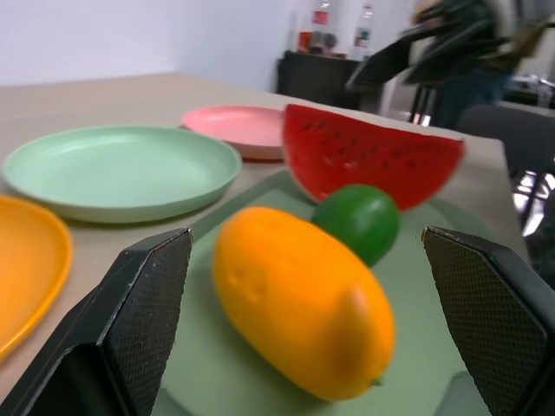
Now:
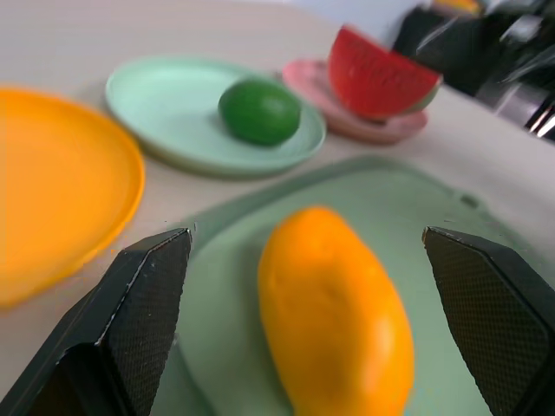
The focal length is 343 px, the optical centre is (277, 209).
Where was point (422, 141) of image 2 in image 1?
hidden
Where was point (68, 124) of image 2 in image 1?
out of view
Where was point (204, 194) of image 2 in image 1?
hidden
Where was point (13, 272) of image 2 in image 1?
out of view
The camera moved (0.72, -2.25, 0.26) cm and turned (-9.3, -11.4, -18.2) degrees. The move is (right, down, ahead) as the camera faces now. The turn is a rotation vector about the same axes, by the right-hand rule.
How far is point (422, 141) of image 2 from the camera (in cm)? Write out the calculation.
Same point in image 1: hidden, so can't triangulate
Depth by eye ≈ 38.2 cm
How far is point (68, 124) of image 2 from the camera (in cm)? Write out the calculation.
Same point in image 1: out of view, so can't triangulate
Depth by eye ≈ 23.7 cm
